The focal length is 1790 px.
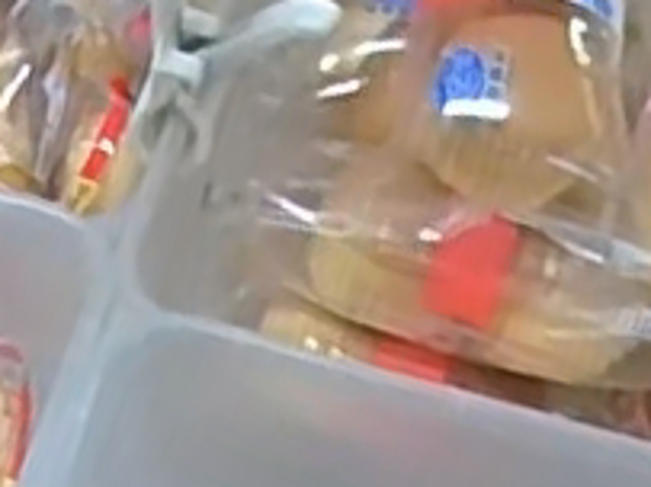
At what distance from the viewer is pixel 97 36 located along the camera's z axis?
795 millimetres

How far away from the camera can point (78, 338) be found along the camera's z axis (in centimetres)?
56.9

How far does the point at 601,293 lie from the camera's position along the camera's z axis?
23.02 inches

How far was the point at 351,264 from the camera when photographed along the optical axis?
592 millimetres

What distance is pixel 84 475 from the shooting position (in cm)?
56.5

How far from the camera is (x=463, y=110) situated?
56.0 centimetres

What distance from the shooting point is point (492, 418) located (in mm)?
601

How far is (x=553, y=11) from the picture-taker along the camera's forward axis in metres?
0.58

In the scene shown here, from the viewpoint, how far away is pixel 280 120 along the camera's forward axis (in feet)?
2.12
